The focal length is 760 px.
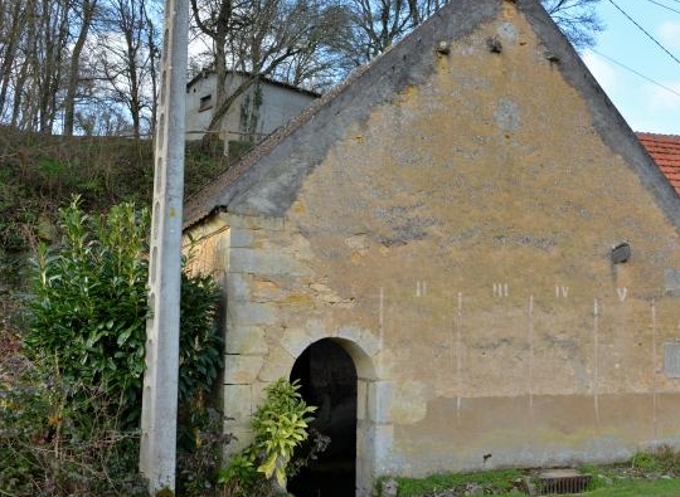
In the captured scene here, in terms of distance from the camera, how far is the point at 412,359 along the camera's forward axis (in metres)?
8.94

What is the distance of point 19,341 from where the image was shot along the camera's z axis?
830 centimetres

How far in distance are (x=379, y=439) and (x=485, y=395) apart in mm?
1526

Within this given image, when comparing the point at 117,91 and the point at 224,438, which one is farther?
the point at 117,91

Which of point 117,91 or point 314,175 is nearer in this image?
point 314,175

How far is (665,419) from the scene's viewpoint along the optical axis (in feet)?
34.5

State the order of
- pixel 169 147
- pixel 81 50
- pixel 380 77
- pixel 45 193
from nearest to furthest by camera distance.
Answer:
pixel 169 147 → pixel 380 77 → pixel 45 193 → pixel 81 50

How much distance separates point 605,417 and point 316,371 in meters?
4.61

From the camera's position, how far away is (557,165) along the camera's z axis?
1017 cm

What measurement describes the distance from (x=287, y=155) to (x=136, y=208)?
8.65 meters

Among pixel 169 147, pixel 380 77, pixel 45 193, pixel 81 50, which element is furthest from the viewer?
pixel 81 50

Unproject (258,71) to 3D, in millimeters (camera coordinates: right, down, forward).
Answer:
(-2414, -5278, 22601)

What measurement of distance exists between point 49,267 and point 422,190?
4.36 m

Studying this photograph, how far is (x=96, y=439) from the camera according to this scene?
7019mm

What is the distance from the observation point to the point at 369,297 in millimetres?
8785

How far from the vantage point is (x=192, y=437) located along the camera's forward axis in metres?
7.90

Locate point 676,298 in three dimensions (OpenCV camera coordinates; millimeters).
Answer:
(4740, 708, 10807)

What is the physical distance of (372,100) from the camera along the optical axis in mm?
9071

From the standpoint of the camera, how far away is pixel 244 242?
8207 mm

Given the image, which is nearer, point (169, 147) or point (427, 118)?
point (169, 147)

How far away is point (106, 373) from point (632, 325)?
6.94 metres

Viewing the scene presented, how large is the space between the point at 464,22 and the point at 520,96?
1.23 metres

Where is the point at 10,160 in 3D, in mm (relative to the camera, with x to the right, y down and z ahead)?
(-6922, -1853, 15947)
